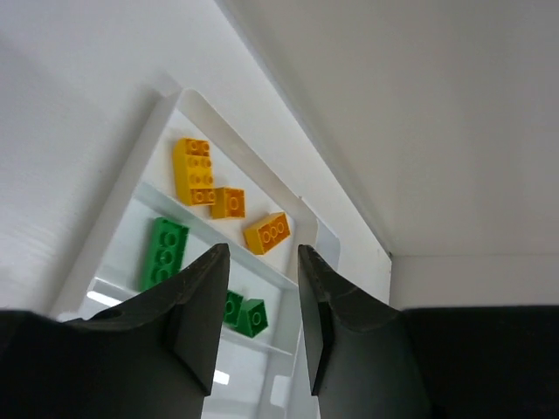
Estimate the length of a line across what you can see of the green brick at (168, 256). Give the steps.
True size ≈ 3.2 cm
Opposite edges: (147, 252), (182, 260)
Apparent size = √((182 - 147)² + (260 - 252)²) = 36 px
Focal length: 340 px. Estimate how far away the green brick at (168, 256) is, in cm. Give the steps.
Distance from the camera = focal length × true size / apparent size = 340 × 3.2 / 36 = 30.2 cm
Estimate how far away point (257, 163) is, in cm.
38.8
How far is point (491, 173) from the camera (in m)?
0.584
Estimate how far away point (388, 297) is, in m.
0.844
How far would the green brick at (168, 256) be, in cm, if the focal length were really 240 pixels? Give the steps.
Distance from the camera = focal length × true size / apparent size = 240 × 3.2 / 36 = 21.3 cm
